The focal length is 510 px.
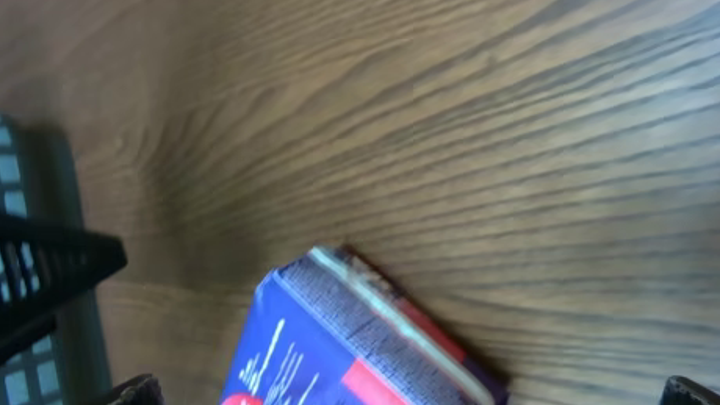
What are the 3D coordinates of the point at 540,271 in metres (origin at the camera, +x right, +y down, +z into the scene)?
(0.077, 0.029, 0.210)

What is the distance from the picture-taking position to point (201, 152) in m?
0.359

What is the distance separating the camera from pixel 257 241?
33.1 cm

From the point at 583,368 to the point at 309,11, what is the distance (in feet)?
0.733

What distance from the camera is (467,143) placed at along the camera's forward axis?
22.6 cm

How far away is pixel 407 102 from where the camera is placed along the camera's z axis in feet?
0.803

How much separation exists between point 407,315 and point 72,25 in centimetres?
40.2

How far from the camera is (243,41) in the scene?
318 millimetres

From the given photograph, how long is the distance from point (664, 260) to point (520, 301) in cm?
6.2

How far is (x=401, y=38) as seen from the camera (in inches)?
9.56

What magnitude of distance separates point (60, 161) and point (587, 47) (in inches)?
18.06

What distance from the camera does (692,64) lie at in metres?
0.166

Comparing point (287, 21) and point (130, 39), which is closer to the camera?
point (287, 21)

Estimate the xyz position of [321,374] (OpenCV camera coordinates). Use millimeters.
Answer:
(-16, 75, 220)

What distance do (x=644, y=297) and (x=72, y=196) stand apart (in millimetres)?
478

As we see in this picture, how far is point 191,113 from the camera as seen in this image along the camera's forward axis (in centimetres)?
36.0

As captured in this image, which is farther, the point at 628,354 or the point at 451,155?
the point at 451,155

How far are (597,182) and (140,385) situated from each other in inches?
6.68

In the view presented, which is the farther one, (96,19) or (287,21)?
(96,19)

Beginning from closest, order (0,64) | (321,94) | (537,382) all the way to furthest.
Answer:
(537,382) → (321,94) → (0,64)

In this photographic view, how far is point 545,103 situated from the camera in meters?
0.201

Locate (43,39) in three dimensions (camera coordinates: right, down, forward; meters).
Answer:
(-0.291, -0.150, 0.501)

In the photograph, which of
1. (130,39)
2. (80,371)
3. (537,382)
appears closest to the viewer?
(537,382)
